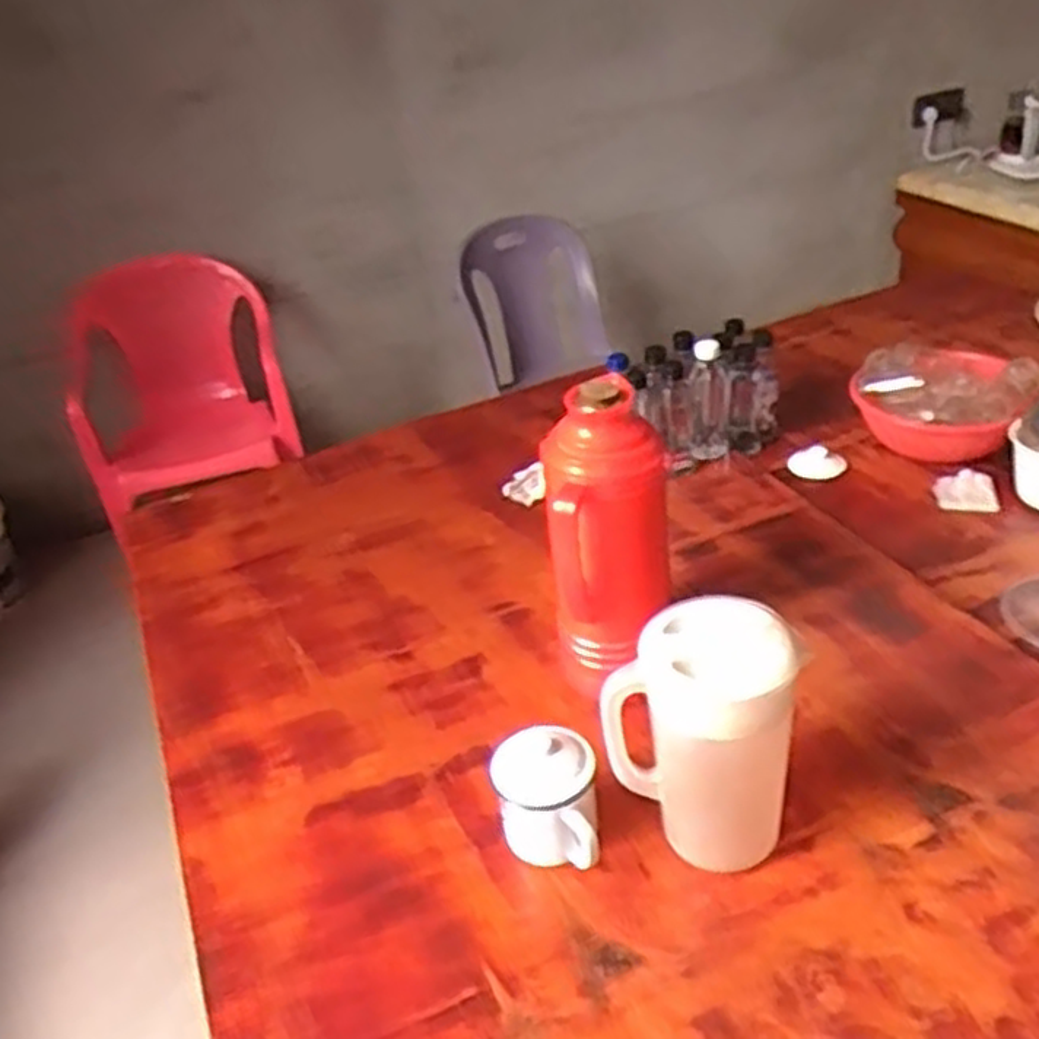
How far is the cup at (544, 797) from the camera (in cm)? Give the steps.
Edge pixels: (544, 724), (544, 867)
Real size ≈ 13.4 cm
Size in pixels = 867 - 724 = 143 px
Focal length ≈ 970 px
Distance from the camera = focal length · real size / size in pixels = 970 · 13.4 / 143 = 90.9 cm
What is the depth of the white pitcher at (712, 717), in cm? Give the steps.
Edge pixels: (710, 595), (710, 872)
Real size ≈ 24.6 cm
Size in pixels = 872 - 595 = 277 px
Distance from the camera = focal length · real size / size in pixels = 970 · 24.6 / 277 = 86.1 cm
